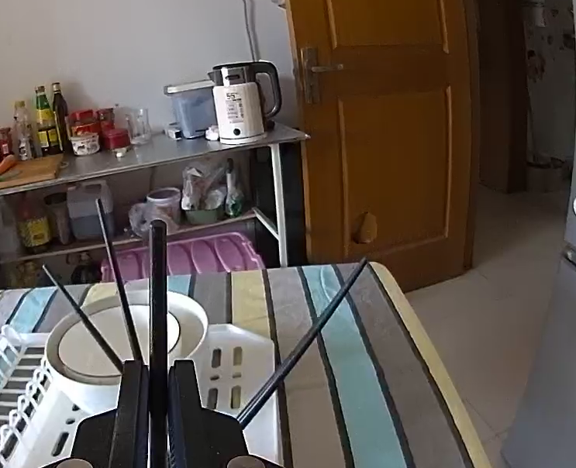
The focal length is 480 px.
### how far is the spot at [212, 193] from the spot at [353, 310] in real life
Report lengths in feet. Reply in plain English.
Close to 4.2 feet.

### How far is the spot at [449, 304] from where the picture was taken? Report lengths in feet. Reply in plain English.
It's about 6.2 feet away.

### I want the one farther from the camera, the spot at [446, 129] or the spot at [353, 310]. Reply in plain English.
The spot at [446, 129], by depth.

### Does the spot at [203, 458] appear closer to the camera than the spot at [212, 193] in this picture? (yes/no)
Yes.

